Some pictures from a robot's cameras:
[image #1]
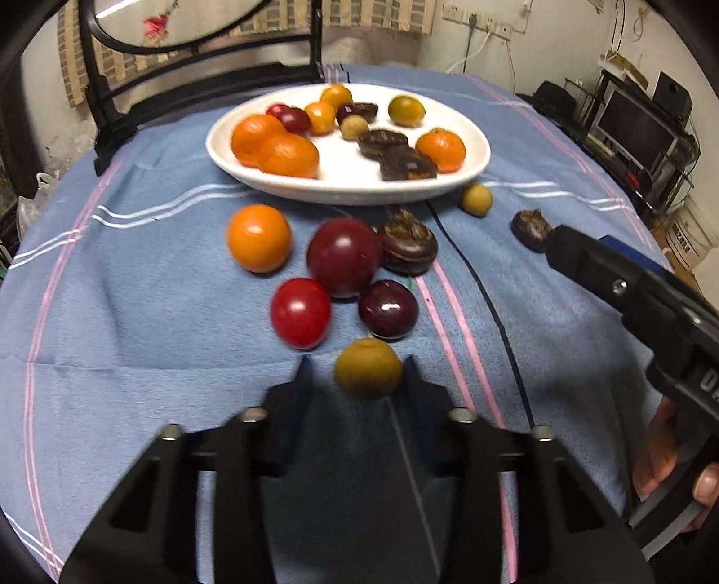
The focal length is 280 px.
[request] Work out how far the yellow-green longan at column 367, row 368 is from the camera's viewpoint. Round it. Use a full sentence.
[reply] Measured from the camera, the yellow-green longan at column 367, row 368 is 0.11 m away.
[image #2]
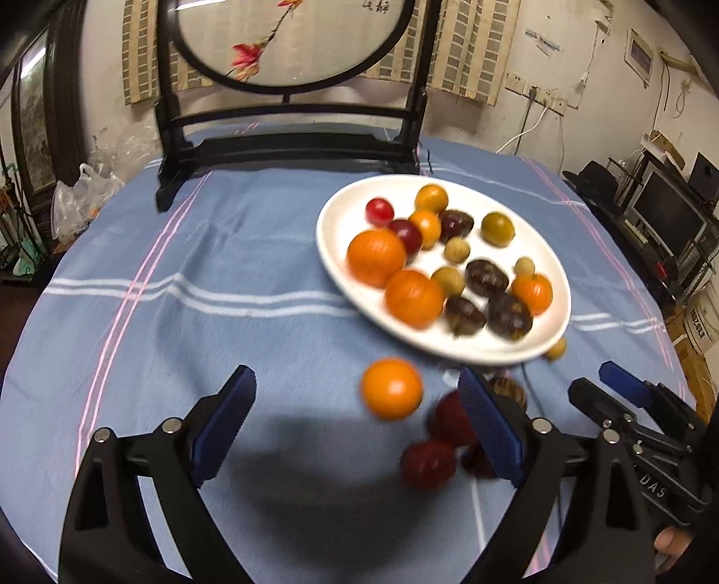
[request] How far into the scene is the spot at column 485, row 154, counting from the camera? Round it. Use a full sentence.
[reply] From the lens, the spot at column 485, row 154 is about 0.52 m away.
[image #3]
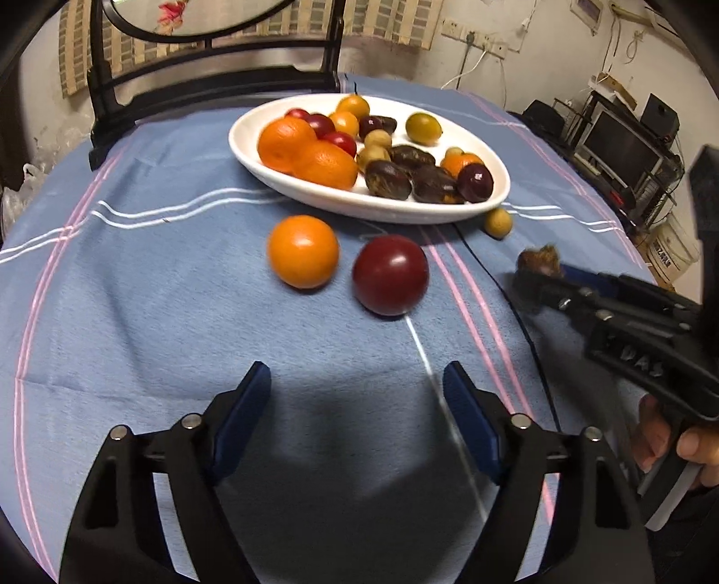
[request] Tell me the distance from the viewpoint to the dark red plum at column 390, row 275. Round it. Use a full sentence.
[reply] From the viewpoint of this photo, the dark red plum at column 390, row 275 is 0.13 m away.
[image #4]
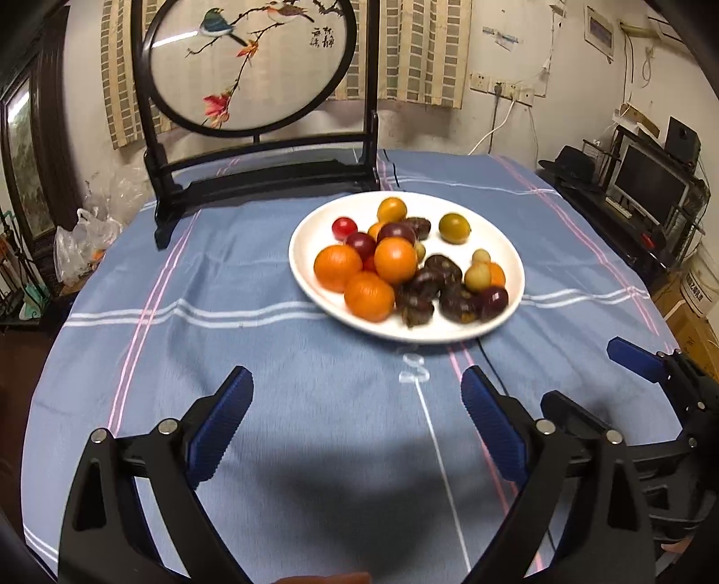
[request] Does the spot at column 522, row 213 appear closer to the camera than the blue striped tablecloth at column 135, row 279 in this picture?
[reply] no
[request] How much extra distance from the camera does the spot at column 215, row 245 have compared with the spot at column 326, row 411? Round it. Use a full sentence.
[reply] The additional distance from the camera to the spot at column 215, row 245, beyond the spot at column 326, row 411, is 0.13 m.
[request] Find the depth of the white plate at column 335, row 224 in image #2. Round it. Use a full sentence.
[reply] Seen from the camera, the white plate at column 335, row 224 in image #2 lies at a depth of 0.25 m.
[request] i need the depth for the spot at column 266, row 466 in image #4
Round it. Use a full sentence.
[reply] Measured from the camera, the spot at column 266, row 466 in image #4 is 0.16 m away.
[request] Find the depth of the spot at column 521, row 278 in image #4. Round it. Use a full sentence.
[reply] The spot at column 521, row 278 in image #4 sits 0.25 m from the camera.
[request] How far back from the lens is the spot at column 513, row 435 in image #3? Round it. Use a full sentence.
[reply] The camera sees the spot at column 513, row 435 in image #3 at a depth of 0.06 m.
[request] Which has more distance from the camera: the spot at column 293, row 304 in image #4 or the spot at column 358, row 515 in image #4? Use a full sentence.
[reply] Of the spot at column 358, row 515 in image #4 and the spot at column 293, row 304 in image #4, the camera is farther from the spot at column 293, row 304 in image #4.
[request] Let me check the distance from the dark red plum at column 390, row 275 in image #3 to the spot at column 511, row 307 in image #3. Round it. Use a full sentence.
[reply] The spot at column 511, row 307 in image #3 lies at a distance from the dark red plum at column 390, row 275 in image #3 of about 0.10 m.
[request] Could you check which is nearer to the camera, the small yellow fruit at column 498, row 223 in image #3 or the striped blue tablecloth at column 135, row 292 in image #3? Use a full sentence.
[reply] When the small yellow fruit at column 498, row 223 in image #3 and the striped blue tablecloth at column 135, row 292 in image #3 are compared by distance to the camera, the closer is the striped blue tablecloth.
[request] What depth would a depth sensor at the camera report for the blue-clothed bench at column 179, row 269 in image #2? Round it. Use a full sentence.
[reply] In camera coordinates, the blue-clothed bench at column 179, row 269 in image #2 has a depth of 0.20 m.
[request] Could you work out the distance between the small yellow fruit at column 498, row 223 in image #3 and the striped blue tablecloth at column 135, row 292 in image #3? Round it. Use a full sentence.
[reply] The direct distance between the small yellow fruit at column 498, row 223 in image #3 and the striped blue tablecloth at column 135, row 292 in image #3 works out to 0.26 m.
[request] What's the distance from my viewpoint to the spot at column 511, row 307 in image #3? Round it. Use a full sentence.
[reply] The spot at column 511, row 307 in image #3 sits 0.16 m from the camera.
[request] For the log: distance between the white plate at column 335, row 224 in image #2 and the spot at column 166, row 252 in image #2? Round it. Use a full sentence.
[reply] A straight line from the white plate at column 335, row 224 in image #2 to the spot at column 166, row 252 in image #2 would be 0.18 m long.
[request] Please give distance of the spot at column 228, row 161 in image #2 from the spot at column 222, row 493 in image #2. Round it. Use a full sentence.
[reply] Going straight from the spot at column 228, row 161 in image #2 to the spot at column 222, row 493 in image #2 covers 0.38 m.
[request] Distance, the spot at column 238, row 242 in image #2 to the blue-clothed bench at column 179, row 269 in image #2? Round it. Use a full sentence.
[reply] The distance from the spot at column 238, row 242 in image #2 to the blue-clothed bench at column 179, row 269 in image #2 is 0.07 m.
